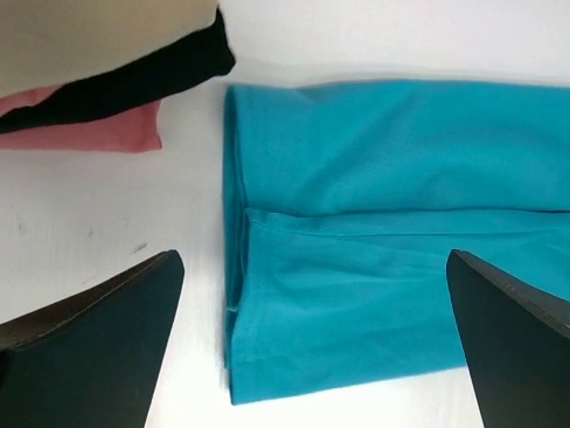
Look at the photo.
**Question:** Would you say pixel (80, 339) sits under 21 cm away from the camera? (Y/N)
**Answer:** Y

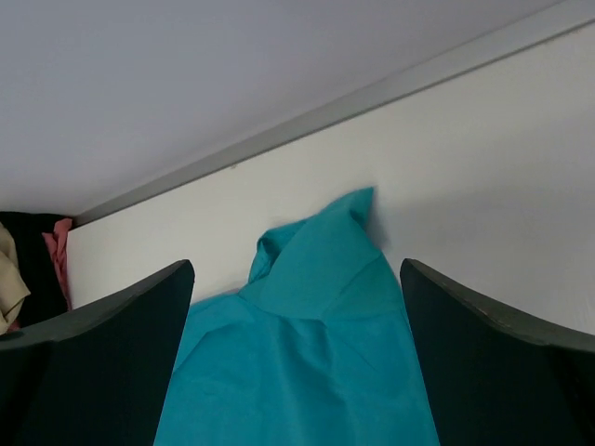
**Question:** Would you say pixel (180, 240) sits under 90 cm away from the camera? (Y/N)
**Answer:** Y

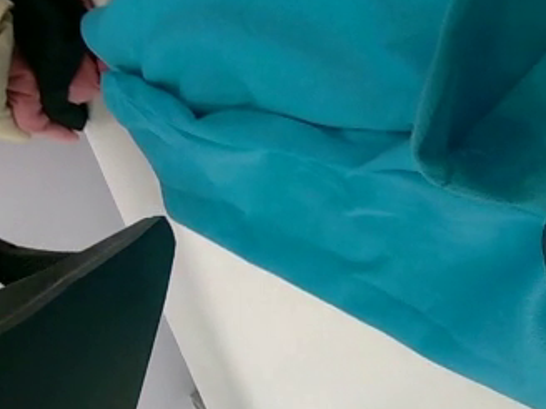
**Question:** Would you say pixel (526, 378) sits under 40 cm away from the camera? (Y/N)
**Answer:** Y

